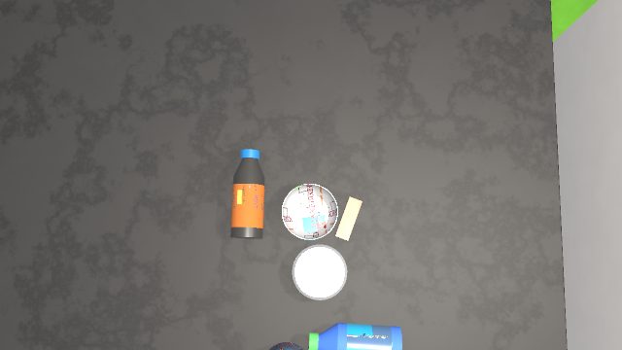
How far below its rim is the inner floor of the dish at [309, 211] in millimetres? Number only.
36
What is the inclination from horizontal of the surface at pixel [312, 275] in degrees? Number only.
0
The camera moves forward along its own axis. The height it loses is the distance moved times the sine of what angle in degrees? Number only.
82
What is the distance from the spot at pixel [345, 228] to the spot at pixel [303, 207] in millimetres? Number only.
75
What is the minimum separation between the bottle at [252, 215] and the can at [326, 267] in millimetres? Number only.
61
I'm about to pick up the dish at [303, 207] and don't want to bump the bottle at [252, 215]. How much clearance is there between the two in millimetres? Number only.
29
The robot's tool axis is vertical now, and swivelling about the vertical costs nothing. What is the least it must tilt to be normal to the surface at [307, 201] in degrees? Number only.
0
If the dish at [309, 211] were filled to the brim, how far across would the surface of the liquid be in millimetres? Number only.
85
